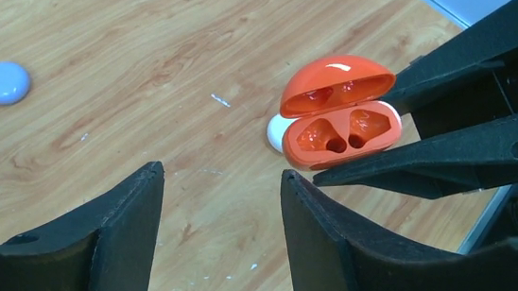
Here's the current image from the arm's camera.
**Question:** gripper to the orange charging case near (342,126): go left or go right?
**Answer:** right

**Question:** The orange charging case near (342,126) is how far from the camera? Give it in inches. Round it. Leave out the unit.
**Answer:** 6

